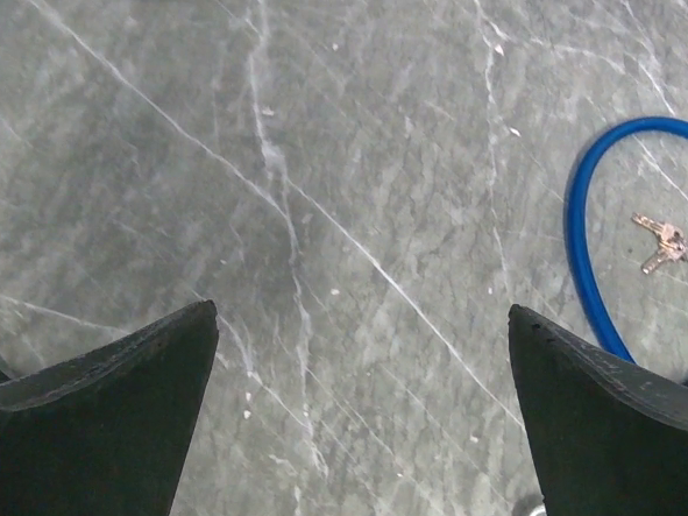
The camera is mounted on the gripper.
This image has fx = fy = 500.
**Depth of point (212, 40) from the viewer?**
Approximately 38.0 cm.

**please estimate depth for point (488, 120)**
Approximately 38.2 cm.

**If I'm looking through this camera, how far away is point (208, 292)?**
Approximately 33.1 cm.

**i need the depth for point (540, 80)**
Approximately 39.5 cm.

